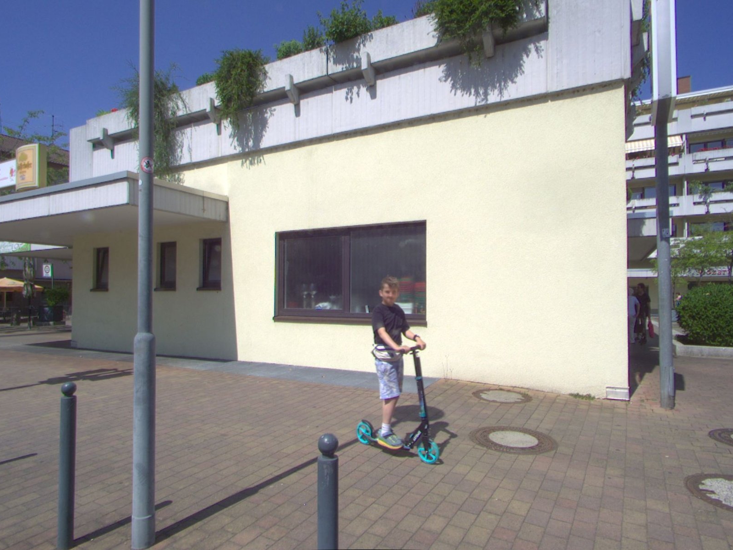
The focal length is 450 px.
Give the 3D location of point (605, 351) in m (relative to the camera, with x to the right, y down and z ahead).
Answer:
(3.04, 0.94, 5.73)

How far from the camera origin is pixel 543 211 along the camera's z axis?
6140mm

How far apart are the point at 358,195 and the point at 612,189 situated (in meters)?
3.68

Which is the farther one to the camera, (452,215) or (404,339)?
(452,215)

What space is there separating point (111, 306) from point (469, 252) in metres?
8.46

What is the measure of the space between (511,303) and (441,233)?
1430mm

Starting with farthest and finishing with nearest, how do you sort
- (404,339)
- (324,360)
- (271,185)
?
(271,185), (324,360), (404,339)

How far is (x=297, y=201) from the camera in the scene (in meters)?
8.04

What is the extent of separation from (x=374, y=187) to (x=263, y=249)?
250cm

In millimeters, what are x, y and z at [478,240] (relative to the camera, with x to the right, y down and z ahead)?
(1626, -480, 6538)

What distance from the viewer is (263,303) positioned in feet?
27.4

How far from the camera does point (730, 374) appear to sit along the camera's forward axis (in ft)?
25.8

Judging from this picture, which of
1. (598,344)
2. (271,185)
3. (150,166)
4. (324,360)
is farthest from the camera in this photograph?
(271,185)

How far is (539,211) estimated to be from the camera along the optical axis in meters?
6.16

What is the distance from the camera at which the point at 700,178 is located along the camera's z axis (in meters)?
31.3

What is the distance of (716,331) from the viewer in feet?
32.5

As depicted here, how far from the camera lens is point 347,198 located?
24.8 feet

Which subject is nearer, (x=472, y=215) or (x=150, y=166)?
(x=150, y=166)

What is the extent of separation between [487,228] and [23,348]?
10.9 m

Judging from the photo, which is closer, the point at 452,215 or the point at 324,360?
the point at 452,215

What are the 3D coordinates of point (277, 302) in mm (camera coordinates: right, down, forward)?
(-1631, 494, 8265)

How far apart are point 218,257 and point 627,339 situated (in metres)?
7.34

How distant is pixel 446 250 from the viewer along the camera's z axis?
22.1 feet
